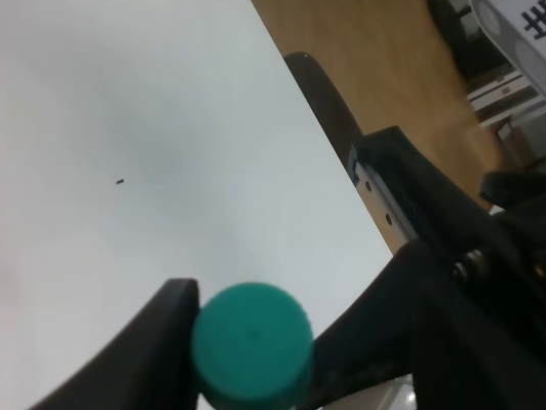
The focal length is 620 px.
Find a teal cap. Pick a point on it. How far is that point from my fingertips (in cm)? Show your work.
Where the fingertips would meet: pixel (309, 321), depth: about 12.4 cm
Teal cap: pixel (252, 340), depth: about 10.7 cm
Ahead = object depth - fingertip depth = 10.7 - 12.4 = -1.7 cm
Right of the fingertips: about -1.0 cm
Down from the fingertips: about -0.1 cm
Distance = sqrt(ahead^2 + right^2 + down^2) = sqrt((-1.7)^2 + (-1.0)^2 + (-0.1)^2) = 2.0 cm
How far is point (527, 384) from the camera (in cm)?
8.3
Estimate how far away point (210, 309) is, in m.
0.110
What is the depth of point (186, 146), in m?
0.495
